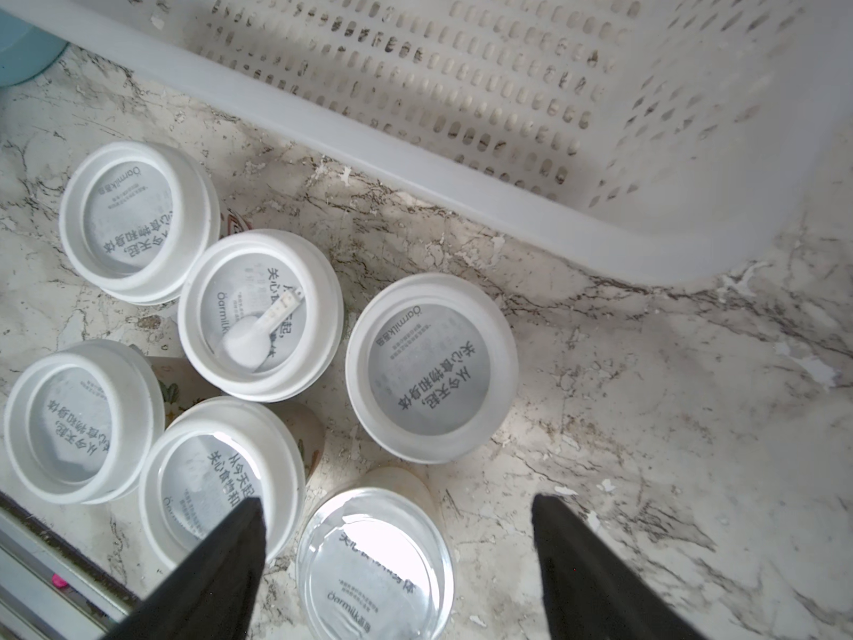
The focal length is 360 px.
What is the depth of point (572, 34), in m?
0.207
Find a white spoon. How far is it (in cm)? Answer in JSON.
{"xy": [247, 341], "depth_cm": 15.5}
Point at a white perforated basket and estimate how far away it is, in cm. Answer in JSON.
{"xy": [620, 129], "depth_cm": 19.2}
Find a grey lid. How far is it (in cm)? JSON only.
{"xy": [375, 578], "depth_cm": 15.4}
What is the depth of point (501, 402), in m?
0.135
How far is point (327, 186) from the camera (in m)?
0.228
